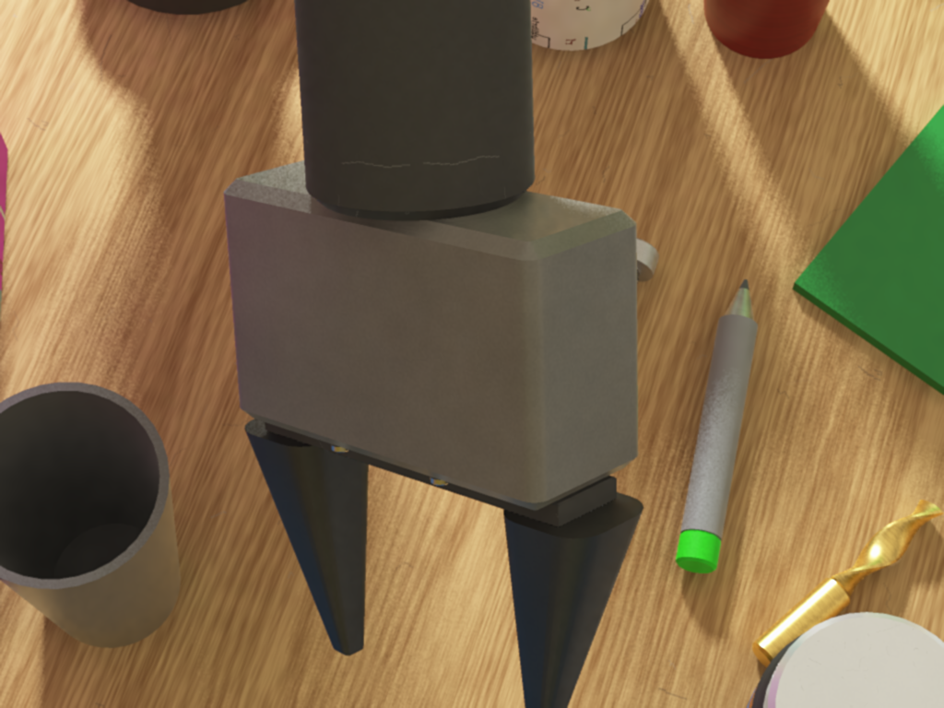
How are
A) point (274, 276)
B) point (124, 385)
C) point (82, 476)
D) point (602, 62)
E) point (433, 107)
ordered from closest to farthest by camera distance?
1. point (433, 107)
2. point (274, 276)
3. point (82, 476)
4. point (124, 385)
5. point (602, 62)

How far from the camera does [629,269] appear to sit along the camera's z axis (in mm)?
461

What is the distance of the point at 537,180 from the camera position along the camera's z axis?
0.783 meters

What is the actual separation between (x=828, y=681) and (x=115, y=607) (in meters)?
0.228

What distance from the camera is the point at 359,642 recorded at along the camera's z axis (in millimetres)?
544

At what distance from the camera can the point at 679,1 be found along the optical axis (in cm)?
81.6

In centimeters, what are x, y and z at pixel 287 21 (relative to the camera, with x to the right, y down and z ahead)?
(-7.4, -13.4, 81.2)

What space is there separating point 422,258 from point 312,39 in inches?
2.17

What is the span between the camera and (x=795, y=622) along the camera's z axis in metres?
0.699

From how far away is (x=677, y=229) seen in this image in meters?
0.774

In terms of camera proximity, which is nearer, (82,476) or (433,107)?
(433,107)

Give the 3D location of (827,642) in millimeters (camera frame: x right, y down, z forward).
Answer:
(103, 84, 588)

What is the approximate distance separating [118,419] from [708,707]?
0.226 meters

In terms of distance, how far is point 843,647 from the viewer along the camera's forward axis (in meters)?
0.587

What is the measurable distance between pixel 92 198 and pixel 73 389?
0.162 meters

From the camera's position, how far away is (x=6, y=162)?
30.86 inches

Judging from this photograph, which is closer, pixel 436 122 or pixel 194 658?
pixel 436 122
